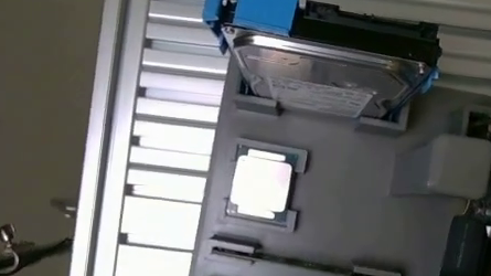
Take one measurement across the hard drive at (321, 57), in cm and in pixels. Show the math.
Physical size ≈ 11.0 cm
Endpoints: (214, 32), (431, 83)
Apparent size = √((431 - 214)² + (83 - 32)²) = 223 px
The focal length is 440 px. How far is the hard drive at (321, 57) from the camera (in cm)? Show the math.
Distance = focal length · physical size / apparent size = 440 · 11.0 / 223 = 21.7 cm
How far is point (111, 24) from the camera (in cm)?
35.2
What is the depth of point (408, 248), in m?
0.34
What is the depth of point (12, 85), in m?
1.24
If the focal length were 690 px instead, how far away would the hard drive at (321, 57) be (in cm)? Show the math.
Distance = focal length · physical size / apparent size = 690 · 11.0 / 223 = 34.0 cm
